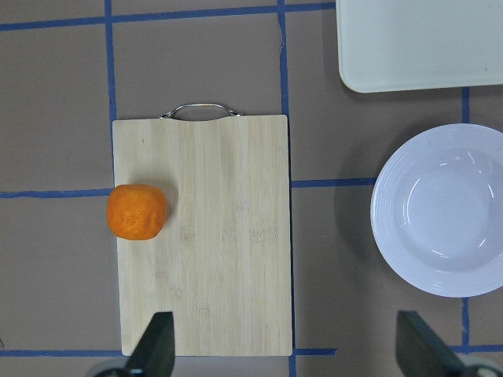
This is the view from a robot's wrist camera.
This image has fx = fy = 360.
Operator: How far are you from the plate at (437,204)? Measure from the fingertips. Answer in cm.
Robot: About 41.0 cm straight-line.
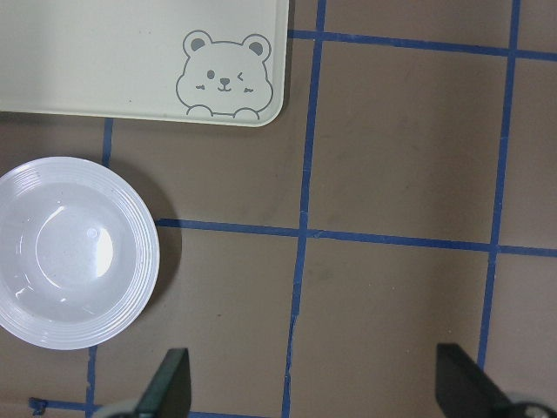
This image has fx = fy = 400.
Operator: How far are you from the plate at (80,239)? Measure from the fingertips. Answer in cm.
Robot: About 41.5 cm straight-line.
